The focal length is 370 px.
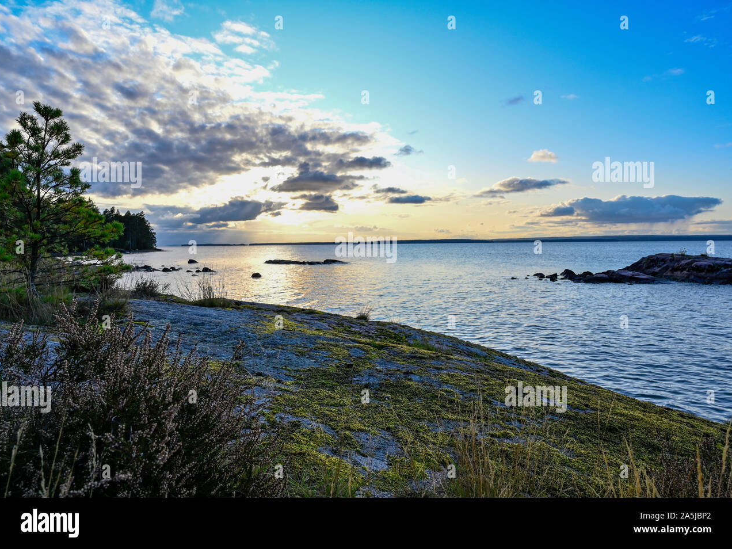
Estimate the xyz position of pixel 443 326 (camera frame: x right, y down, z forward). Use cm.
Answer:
(429, 288, 2037)

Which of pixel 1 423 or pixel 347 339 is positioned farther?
pixel 347 339

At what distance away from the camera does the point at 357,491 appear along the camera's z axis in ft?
9.94

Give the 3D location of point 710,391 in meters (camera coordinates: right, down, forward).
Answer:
(10.57, 3.58, 11.35)

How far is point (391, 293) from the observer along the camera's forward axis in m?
35.2

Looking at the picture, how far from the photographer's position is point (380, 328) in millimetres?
12522

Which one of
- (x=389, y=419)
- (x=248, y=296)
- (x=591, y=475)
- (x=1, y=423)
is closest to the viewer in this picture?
(x=1, y=423)

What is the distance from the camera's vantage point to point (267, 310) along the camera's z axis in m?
12.9

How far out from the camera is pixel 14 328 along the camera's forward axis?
9.35 ft

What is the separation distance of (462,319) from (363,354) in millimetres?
16053

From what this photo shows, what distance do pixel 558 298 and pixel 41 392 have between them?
35.0 meters

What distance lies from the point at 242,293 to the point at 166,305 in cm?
2626

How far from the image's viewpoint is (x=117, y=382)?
2471mm

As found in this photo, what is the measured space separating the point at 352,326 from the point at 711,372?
42.3ft

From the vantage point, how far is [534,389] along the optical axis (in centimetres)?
668

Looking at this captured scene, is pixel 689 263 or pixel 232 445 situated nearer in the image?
pixel 232 445

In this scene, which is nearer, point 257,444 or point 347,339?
point 257,444

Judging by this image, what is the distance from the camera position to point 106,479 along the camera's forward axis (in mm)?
1833

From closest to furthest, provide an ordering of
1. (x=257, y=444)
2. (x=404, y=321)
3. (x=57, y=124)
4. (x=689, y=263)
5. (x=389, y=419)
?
(x=257, y=444) → (x=389, y=419) → (x=57, y=124) → (x=404, y=321) → (x=689, y=263)

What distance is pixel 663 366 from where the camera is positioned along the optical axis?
13.9 metres

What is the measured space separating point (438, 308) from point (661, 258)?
38958 mm

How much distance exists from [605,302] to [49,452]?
34613 mm

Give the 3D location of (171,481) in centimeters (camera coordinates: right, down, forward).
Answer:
(-108, 116, 207)
